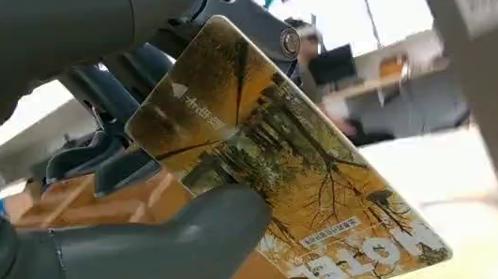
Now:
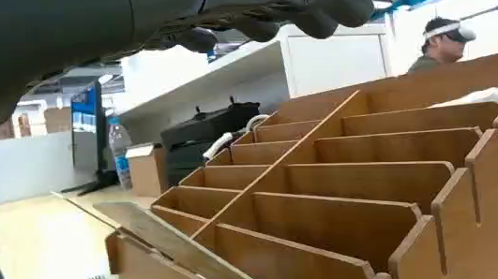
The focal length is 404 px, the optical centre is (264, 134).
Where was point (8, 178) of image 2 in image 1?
out of view
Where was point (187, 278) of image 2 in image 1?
out of view
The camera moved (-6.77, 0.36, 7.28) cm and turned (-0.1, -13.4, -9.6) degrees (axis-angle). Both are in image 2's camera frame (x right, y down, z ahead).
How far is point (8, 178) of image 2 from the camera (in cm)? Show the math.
Same point in image 1: out of view, so can't triangulate
Depth by eye: about 140.3 cm
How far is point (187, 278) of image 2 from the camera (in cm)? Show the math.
Same point in image 1: out of view, so can't triangulate
Depth by eye: about 15.9 cm
